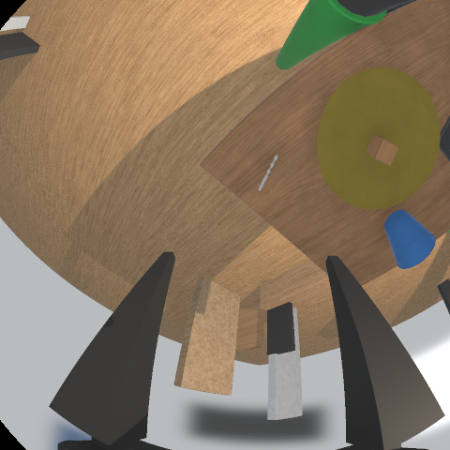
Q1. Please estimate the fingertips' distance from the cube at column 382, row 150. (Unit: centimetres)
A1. I estimate 23.8cm.

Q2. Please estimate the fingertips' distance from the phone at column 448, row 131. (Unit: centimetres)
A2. I estimate 39.1cm.

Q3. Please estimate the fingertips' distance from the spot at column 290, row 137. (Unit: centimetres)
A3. I estimate 20.6cm.

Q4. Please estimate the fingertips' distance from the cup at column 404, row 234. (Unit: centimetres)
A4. I estimate 30.5cm.

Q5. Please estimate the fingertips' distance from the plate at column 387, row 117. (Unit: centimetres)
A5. I estimate 28.0cm.

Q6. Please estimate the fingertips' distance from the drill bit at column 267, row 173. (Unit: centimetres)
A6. I estimate 20.2cm.

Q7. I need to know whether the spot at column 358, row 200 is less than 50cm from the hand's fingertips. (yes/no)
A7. Yes

